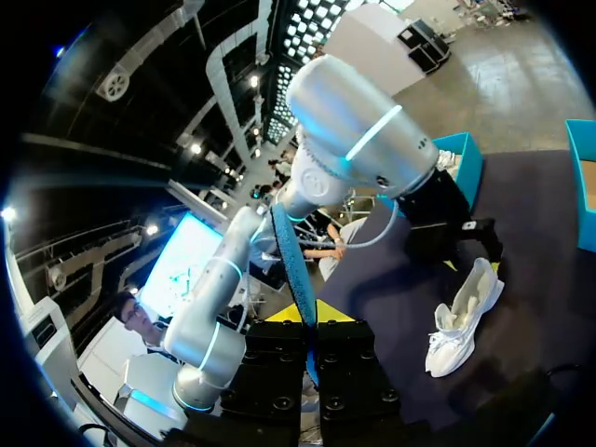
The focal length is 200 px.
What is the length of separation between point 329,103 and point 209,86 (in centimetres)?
613.6

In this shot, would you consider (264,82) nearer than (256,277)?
No

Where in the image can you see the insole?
(293, 270)

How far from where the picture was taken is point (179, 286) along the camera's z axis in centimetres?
147.9

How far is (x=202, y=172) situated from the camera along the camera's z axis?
21.487 ft

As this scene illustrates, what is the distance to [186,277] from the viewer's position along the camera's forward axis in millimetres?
1535

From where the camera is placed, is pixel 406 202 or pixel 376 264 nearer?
pixel 406 202

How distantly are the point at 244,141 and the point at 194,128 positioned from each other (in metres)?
2.33

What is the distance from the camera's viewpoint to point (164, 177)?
500.9cm

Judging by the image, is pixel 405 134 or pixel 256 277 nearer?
pixel 405 134

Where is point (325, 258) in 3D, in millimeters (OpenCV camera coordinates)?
(121, 251, 1662)

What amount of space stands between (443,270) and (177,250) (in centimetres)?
196.7

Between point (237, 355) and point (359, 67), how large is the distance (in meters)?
6.58

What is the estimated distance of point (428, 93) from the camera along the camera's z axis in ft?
9.11

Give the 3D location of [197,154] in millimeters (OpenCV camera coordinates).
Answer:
(-4041, -2671, 5781)

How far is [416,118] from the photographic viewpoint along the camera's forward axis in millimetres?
2746

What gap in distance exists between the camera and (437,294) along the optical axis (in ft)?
1.50

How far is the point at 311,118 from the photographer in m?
0.19

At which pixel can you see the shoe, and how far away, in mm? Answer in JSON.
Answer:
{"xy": [461, 321], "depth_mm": 327}
